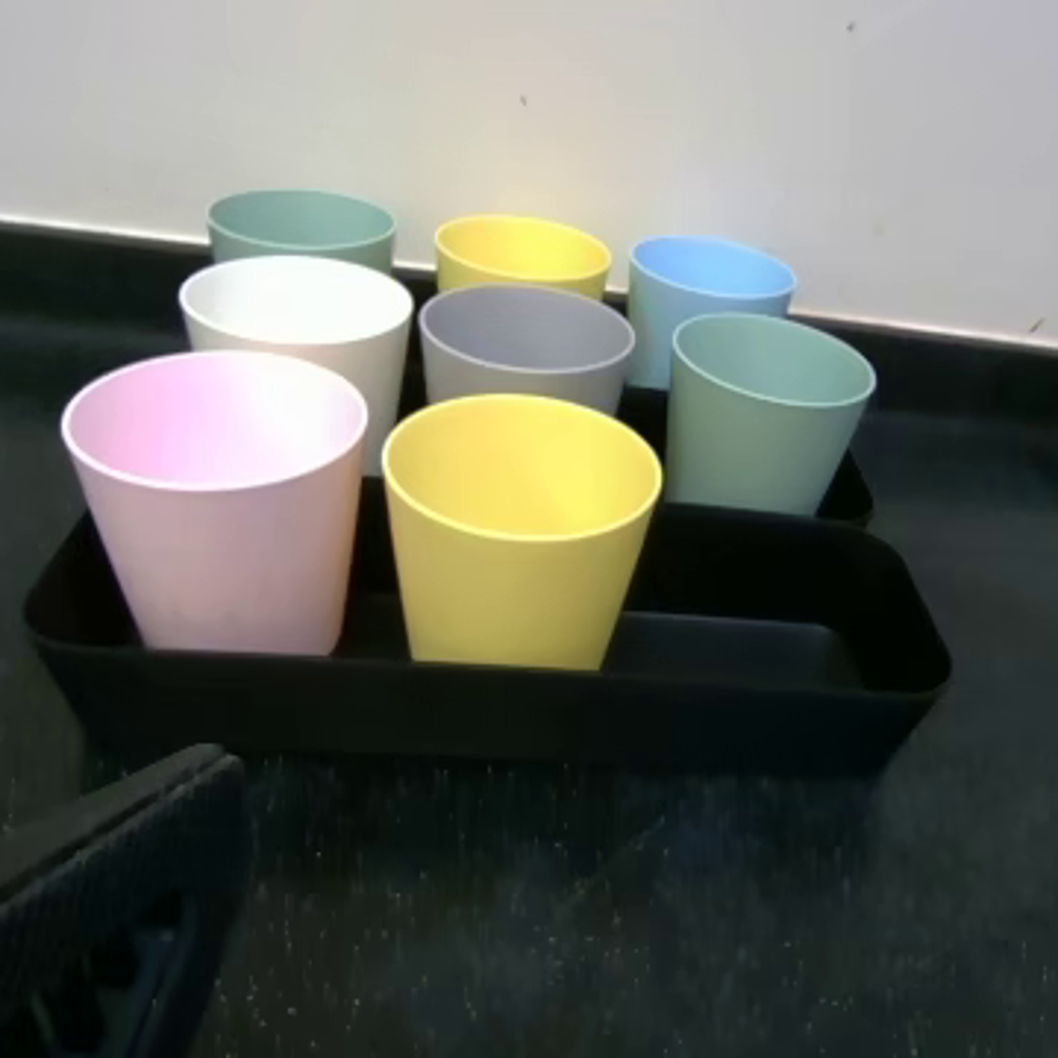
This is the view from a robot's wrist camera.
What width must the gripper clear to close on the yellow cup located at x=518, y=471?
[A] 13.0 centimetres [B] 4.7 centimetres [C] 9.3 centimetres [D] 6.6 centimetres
D
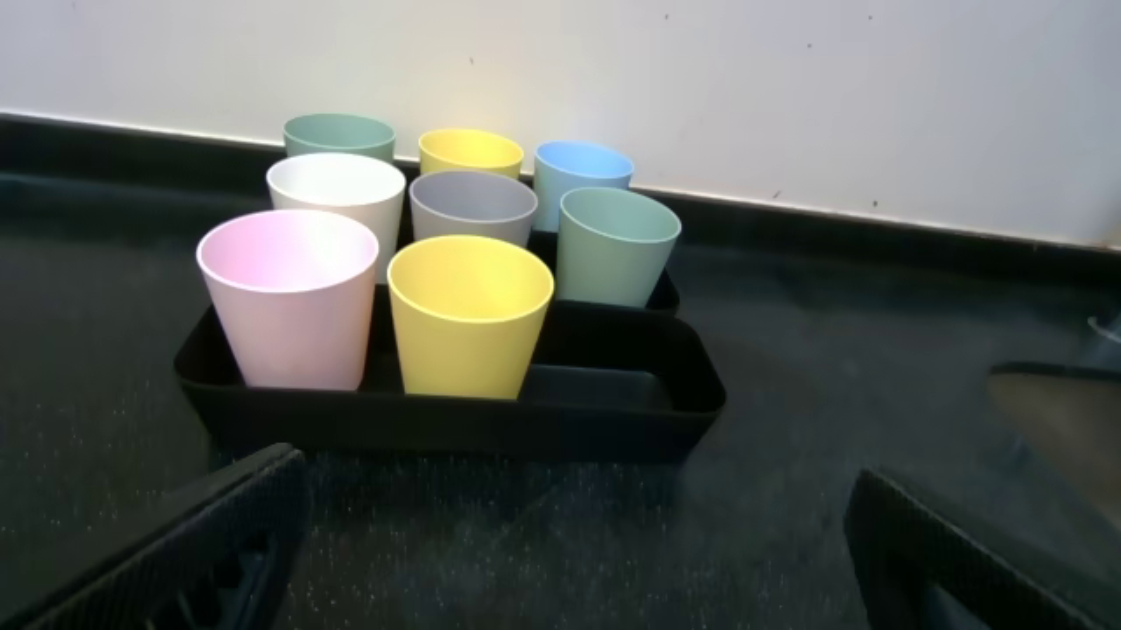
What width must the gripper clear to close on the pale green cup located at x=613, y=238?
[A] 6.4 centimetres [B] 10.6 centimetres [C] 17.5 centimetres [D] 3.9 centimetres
A
